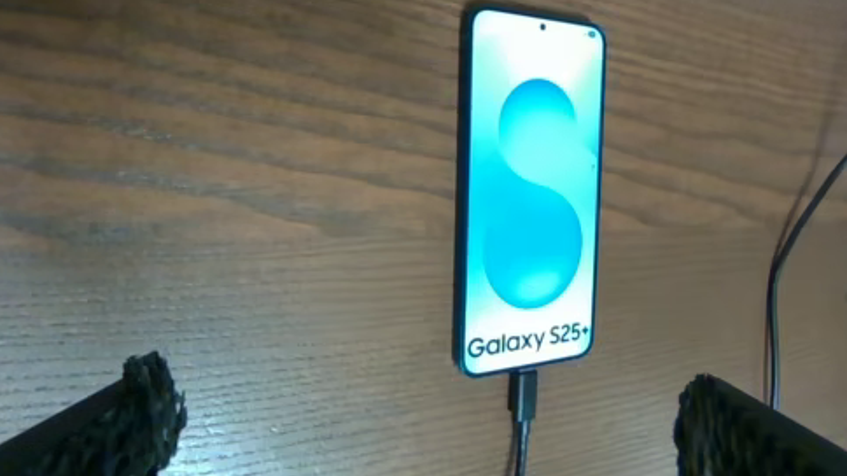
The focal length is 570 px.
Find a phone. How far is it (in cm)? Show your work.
Location: (534, 55)
Opposite edges: (525, 366), (534, 12)
Size in the image = √((534 − 525)² + (366 − 12)²) = 354 px
Real size ≈ 15.7 cm
Distance = focal length × real size ÷ size in the image = 570 × 15.7 ÷ 354 = 25.3 cm
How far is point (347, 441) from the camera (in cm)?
22.8
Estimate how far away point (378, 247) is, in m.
0.228
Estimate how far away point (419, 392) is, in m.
0.242
